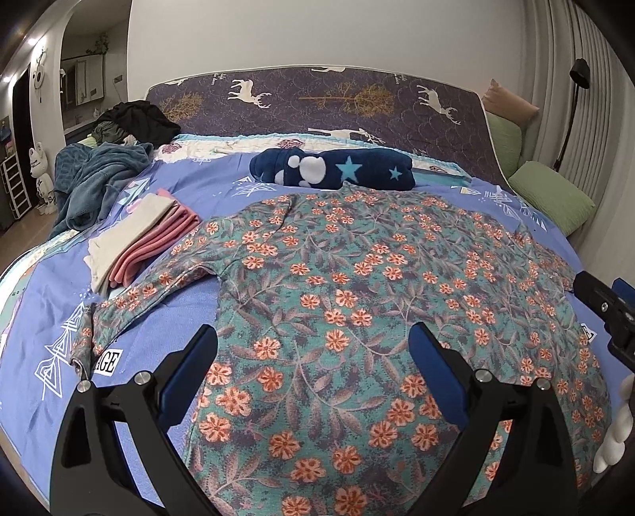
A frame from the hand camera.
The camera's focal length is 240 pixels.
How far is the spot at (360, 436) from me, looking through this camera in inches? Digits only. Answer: 4.7
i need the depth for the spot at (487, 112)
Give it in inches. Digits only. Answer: 38.2
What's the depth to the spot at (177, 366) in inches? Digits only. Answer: 2.9
